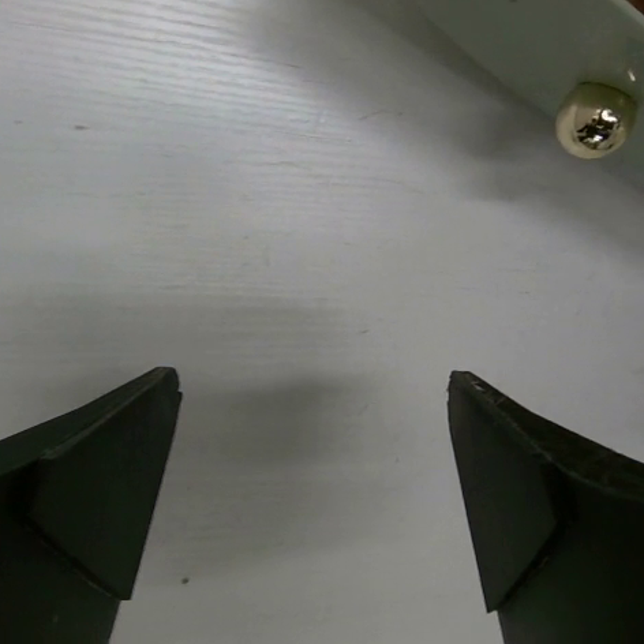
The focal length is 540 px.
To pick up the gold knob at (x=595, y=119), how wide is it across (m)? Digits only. 0.022
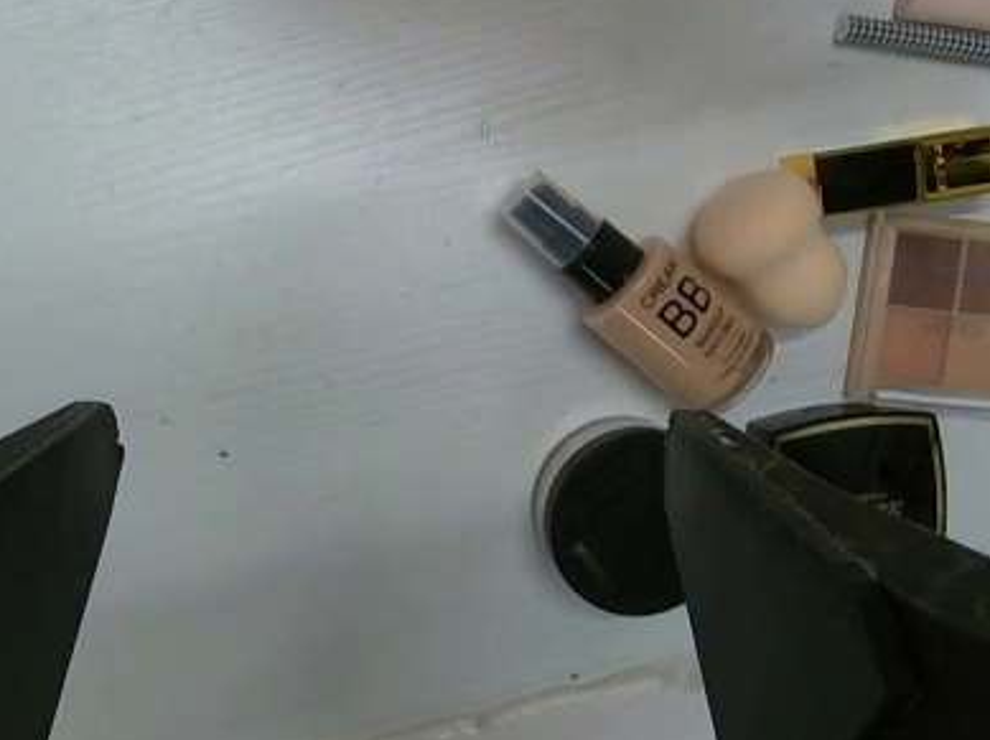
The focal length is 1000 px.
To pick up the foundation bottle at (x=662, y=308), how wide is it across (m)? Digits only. 0.036
